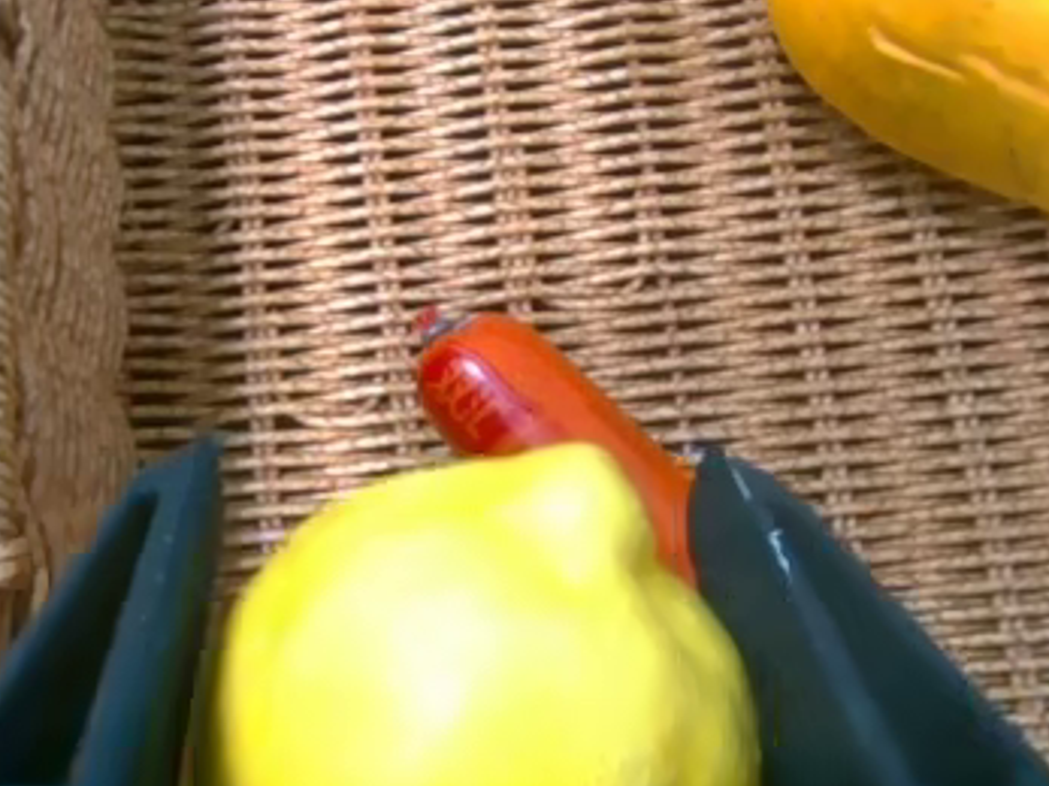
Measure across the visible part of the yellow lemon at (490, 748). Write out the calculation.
Physical size ≈ 5.7 cm
Opposite edges: (222, 748), (751, 748)
Size in pixels = 751 − 222 = 529 px
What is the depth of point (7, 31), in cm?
16.3
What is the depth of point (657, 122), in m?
0.22
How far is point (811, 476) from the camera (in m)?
0.20
